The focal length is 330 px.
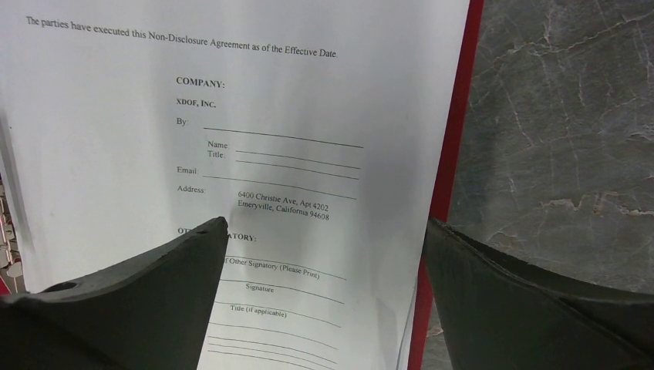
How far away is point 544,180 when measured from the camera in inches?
5.62

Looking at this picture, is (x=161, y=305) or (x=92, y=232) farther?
(x=92, y=232)

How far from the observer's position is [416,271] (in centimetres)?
15.8

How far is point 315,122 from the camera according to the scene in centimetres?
14.7

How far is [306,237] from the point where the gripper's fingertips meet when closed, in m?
0.015

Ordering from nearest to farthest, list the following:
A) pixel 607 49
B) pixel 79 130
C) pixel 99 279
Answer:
pixel 99 279 → pixel 607 49 → pixel 79 130

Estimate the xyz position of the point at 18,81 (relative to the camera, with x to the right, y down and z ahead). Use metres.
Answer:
(-0.145, -0.050, 0.156)

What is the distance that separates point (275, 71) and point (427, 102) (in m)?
0.066

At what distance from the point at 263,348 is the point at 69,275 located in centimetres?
11.2

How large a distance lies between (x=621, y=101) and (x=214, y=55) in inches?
6.63

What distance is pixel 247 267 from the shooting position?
168 mm

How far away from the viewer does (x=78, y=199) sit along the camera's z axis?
16.8cm

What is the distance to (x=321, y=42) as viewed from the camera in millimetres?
138

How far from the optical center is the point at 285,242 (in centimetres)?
16.2

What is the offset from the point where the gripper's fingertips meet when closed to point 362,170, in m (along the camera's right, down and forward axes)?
(0.018, -0.024, 0.000)

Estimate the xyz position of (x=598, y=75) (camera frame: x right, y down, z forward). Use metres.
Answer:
(0.108, -0.044, 0.131)

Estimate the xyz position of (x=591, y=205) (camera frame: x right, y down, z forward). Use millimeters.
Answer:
(115, 8, 143)

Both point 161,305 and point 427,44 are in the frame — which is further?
point 427,44

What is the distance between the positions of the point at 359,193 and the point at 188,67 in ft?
0.309

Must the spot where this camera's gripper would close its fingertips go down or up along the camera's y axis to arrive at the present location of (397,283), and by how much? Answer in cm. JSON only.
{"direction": "down", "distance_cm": 3.0}

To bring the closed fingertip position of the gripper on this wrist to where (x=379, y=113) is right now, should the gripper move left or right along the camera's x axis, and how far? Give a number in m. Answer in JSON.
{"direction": "right", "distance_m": 0.024}

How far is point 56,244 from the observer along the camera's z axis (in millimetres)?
176

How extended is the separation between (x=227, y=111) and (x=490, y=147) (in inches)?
4.59

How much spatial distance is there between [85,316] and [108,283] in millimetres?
15

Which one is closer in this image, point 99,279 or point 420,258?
point 99,279

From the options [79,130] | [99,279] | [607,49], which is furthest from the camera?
[79,130]

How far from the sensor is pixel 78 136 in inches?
6.29
